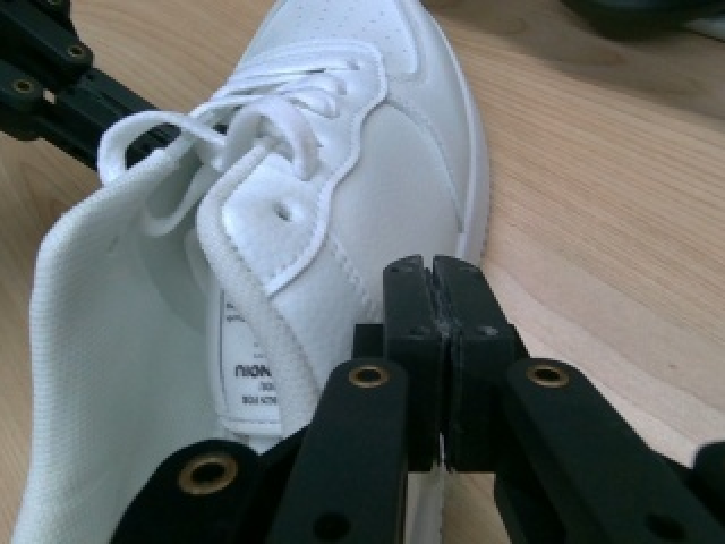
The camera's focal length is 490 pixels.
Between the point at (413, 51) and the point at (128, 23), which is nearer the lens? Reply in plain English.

In the depth comparison of the point at (128, 23) and the point at (413, 51), the closer one is the point at (413, 51).

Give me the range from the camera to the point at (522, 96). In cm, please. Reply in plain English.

The point at (522, 96) appears at a camera distance of 22 cm.

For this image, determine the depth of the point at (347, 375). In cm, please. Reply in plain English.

Looking through the camera, the point at (347, 375) is about 7 cm away.

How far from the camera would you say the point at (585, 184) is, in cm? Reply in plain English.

The camera is separated from the point at (585, 184) by 19 cm.

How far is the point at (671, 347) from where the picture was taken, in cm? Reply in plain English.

From where the picture was taken, the point at (671, 347) is about 16 cm away.

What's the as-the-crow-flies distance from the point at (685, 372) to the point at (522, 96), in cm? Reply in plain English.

From the point at (685, 372) to the point at (522, 96) it is 13 cm.

